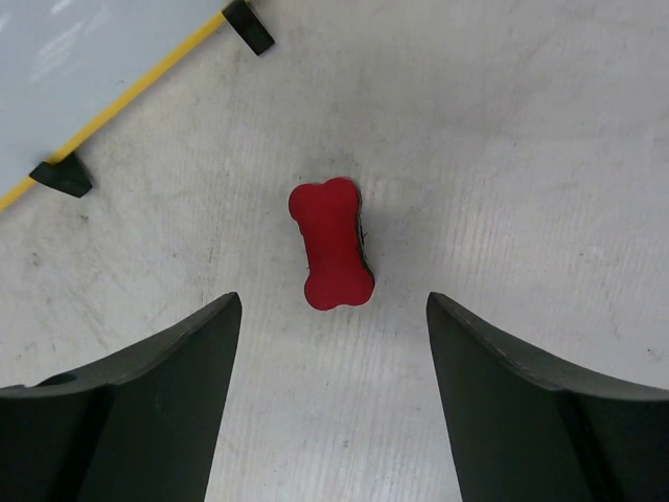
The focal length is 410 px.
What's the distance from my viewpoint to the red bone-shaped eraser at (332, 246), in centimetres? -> About 22.1 centimetres
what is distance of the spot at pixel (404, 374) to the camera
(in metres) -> About 0.247 metres
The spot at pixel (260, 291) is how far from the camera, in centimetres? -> About 25.4 centimetres
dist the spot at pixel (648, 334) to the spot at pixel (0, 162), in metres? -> About 0.362 metres
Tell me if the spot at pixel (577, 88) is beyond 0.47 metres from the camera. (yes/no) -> No
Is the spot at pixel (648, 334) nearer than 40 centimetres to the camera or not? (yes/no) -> Yes
